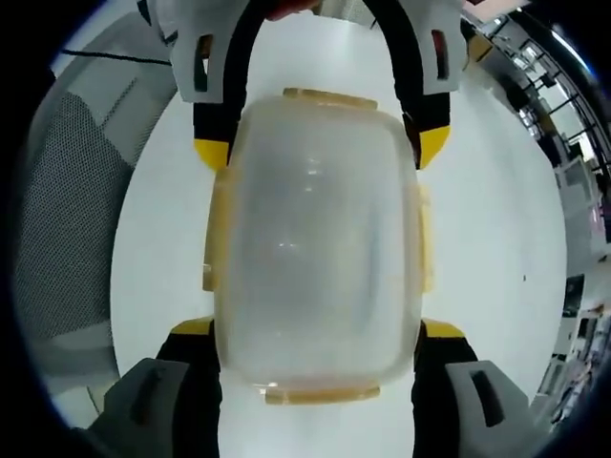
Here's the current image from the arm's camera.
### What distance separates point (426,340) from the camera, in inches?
Approximately 3.7 in

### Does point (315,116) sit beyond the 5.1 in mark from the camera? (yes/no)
Yes

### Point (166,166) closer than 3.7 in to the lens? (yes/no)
No

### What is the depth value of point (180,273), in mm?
Approximately 147 mm

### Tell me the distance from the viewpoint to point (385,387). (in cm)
Approximately 14.9 cm

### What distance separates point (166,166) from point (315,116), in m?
Approximately 0.158 m

